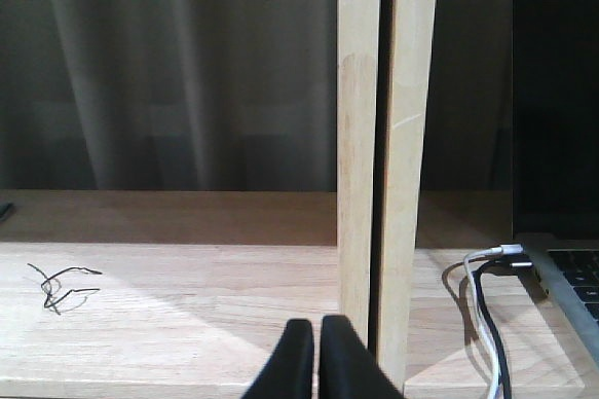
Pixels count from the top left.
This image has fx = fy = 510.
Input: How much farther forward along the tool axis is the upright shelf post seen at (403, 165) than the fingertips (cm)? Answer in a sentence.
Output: Along the gripper's pointing direction, the upright shelf post seen at (403, 165) lies ahead of the fingertips by 14.6 centimeters.
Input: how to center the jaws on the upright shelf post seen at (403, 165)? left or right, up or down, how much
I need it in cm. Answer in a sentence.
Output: The lateral and vertical move bringing the gripper in line with the upright shelf post seen at (403, 165) is 4.5 centimeters to the right and 0.6 centimeters up.
